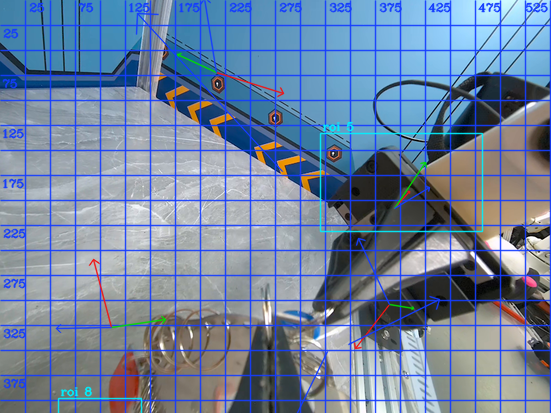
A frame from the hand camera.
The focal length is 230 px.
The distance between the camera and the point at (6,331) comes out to 7.3 inches.
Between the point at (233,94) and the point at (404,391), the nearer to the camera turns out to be the point at (404,391).
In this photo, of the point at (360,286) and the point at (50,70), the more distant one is the point at (50,70).
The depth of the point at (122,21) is 22.4 inches.
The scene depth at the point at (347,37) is 22.0 inches.
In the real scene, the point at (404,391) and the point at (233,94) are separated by 28.2 inches, point to point.
